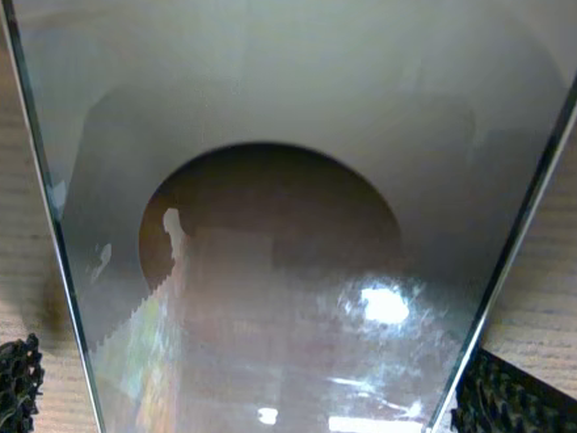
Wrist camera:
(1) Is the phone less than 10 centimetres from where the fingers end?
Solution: Yes.
